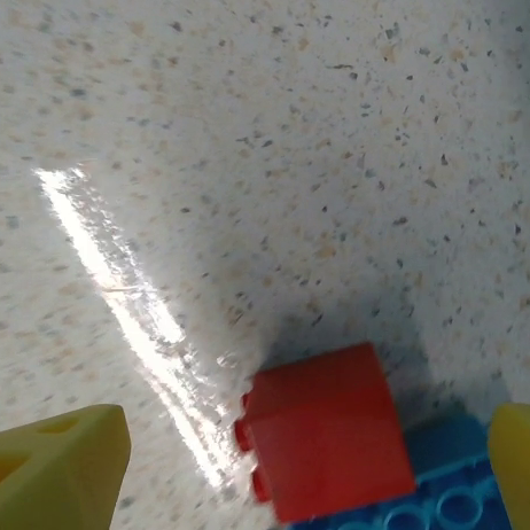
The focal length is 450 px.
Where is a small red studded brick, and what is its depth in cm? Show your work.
Location: (327, 434)
Endpoints: (254, 455), (397, 415)
Span in pixels = √((397 - 254)² + (455 - 415)²) = 148 px
True span ≈ 3.8 cm
Depth = focal length · true span / span in pixels = 450 · 3.8 / 148 = 11.6 cm
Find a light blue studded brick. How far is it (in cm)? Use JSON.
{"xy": [450, 501], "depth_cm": 12.9}
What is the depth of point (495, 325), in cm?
14.0
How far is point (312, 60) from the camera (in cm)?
12.9
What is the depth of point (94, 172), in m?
0.135
